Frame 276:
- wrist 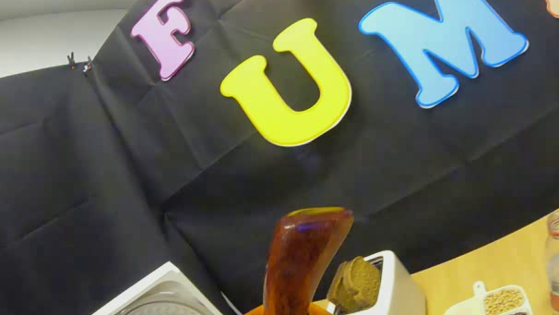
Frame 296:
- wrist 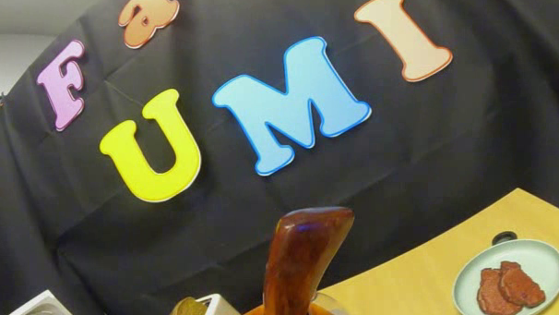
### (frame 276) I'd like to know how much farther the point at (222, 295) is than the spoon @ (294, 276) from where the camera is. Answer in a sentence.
The depth offset of the point at (222, 295) relative to the spoon @ (294, 276) is 99.6 cm.

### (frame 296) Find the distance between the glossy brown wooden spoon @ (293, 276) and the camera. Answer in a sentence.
Along the camera's viewing axis, the glossy brown wooden spoon @ (293, 276) is 9.0 cm out.

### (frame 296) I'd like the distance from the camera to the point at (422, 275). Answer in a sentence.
Along the camera's viewing axis, the point at (422, 275) is 54.8 cm out.

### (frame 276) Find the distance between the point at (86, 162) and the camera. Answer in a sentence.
Seen from the camera, the point at (86, 162) lies at a depth of 103.4 cm.

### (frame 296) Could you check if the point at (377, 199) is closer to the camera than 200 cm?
yep

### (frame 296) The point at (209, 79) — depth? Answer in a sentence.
Along the camera's viewing axis, the point at (209, 79) is 85.0 cm out.

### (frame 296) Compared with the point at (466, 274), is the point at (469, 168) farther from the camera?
yep

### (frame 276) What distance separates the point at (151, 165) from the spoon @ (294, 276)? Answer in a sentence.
The vector from the point at (151, 165) to the spoon @ (294, 276) has a length of 116.8 cm.

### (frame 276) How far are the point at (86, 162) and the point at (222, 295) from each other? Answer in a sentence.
A straight line from the point at (86, 162) to the point at (222, 295) would be 83.9 cm long.

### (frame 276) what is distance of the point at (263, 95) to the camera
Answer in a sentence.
The point at (263, 95) has a depth from the camera of 83.8 cm.

